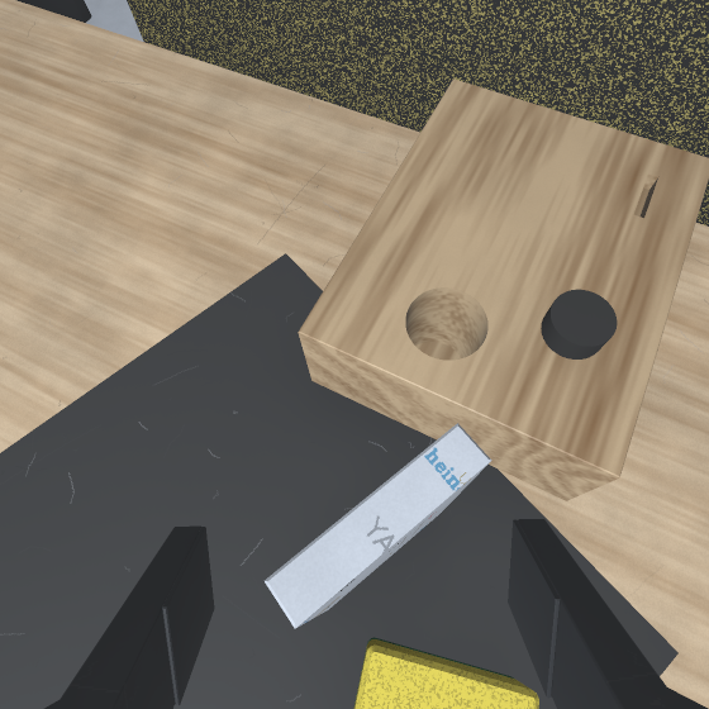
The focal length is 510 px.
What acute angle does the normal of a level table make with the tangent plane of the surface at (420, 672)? about 89°
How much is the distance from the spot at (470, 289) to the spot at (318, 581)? about 14.4cm
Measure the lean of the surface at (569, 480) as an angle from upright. about 0°
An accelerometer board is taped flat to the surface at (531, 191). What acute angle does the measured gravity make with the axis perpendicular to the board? about 0°
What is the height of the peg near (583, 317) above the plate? about 1.3cm
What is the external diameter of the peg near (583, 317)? about 2.6cm
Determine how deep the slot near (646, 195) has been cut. about 0.9cm
